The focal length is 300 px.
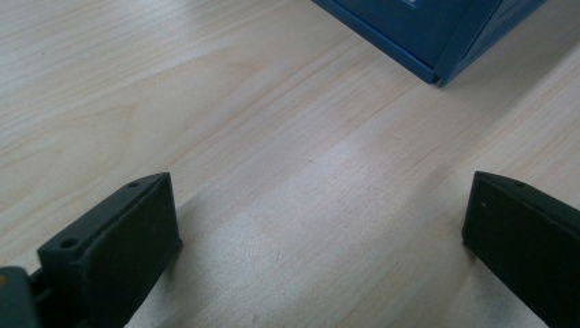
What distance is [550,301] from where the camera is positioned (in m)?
0.06

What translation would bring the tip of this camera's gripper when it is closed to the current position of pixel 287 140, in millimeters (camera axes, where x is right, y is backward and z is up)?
(-10, -2, 17)

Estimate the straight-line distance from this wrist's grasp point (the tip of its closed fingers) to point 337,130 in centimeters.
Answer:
2.3

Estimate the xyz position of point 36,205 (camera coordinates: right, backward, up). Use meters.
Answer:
(-0.090, -0.104, -0.015)

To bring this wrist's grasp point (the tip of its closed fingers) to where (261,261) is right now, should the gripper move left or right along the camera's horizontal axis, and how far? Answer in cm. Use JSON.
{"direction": "left", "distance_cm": 1.9}

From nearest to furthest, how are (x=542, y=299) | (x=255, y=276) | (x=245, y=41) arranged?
(x=542, y=299) → (x=255, y=276) → (x=245, y=41)

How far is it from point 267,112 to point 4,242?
100 mm

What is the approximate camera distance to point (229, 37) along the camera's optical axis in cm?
14.1

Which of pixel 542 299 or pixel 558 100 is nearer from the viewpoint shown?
pixel 542 299

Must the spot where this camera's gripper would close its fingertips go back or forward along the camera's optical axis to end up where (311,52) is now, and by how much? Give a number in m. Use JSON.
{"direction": "forward", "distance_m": 0.022}

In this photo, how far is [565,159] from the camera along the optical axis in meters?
0.11

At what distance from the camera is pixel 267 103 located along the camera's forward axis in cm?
12.3

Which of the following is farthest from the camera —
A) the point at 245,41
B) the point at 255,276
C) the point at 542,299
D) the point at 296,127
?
the point at 245,41

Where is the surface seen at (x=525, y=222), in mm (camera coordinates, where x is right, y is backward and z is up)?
(52, -65, -13)

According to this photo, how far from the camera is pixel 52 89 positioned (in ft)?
0.42

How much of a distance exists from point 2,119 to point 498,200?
178 millimetres

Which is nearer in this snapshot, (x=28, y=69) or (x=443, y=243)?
(x=443, y=243)

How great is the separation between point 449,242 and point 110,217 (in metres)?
0.10

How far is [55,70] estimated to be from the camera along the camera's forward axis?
0.434 feet

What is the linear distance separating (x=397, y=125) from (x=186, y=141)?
8.3 cm

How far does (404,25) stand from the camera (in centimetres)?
12.2

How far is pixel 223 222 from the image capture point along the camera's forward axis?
10.1cm

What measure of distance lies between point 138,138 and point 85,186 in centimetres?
2.5

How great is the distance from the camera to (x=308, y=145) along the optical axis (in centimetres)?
11.4

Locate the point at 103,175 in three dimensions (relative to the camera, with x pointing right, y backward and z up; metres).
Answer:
(-0.069, -0.109, -0.004)

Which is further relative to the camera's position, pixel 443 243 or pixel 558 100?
pixel 558 100

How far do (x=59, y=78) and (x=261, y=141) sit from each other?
0.10 meters
